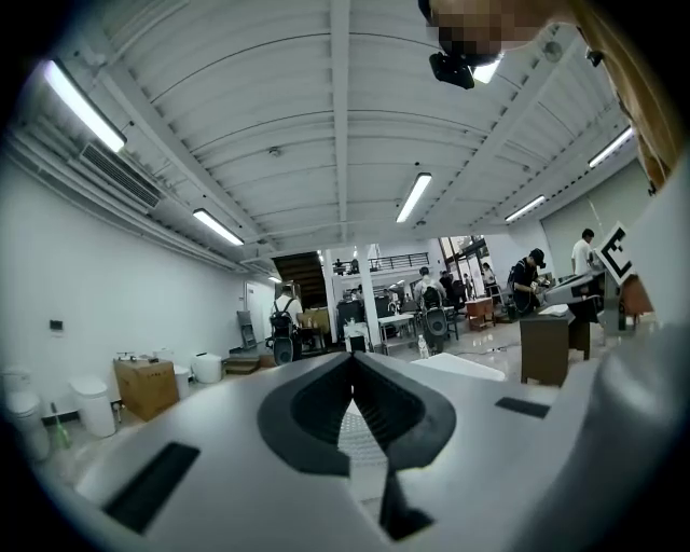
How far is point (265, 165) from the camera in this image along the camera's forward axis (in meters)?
1.588

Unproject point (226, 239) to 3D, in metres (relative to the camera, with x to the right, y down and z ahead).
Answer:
(-2.483, -0.710, 2.879)

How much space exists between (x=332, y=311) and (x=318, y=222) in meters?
1.975

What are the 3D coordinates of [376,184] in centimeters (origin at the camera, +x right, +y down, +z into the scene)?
(43.6, -132.9, 222.1)

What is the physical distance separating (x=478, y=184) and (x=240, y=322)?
6.117 metres

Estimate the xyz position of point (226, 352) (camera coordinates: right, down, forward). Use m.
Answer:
(-2.870, 1.859, 3.146)

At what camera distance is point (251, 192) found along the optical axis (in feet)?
6.366

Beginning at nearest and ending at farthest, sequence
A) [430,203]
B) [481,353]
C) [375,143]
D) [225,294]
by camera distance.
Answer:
1. [375,143]
2. [481,353]
3. [430,203]
4. [225,294]

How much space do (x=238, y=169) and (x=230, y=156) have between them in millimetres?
211

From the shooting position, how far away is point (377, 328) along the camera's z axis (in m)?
3.267

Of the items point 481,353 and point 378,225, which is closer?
point 481,353

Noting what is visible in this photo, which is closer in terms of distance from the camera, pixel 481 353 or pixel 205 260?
pixel 481 353

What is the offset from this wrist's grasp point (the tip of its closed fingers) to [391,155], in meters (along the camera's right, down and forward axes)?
(0.539, -1.516, 1.602)

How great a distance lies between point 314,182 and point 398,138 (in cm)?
119.6

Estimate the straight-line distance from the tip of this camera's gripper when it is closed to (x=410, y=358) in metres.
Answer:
3.237

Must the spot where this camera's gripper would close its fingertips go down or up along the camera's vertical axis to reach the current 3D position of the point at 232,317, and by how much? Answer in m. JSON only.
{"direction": "down", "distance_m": 1.077}

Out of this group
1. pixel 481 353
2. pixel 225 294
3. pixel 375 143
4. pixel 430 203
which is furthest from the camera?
pixel 225 294

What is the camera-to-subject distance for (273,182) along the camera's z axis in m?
1.876

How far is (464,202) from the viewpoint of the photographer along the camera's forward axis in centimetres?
273.4

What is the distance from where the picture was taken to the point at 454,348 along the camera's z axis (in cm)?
258.6

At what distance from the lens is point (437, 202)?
2.690 metres

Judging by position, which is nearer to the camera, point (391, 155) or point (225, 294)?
point (391, 155)

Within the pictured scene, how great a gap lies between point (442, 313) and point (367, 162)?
2.679 meters

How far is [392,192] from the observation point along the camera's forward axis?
2419 mm

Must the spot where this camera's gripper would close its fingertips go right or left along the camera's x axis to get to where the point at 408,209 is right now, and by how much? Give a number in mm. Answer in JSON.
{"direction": "right", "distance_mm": 953}

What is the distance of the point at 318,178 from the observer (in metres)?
1.960

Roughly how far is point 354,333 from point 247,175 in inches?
115.42
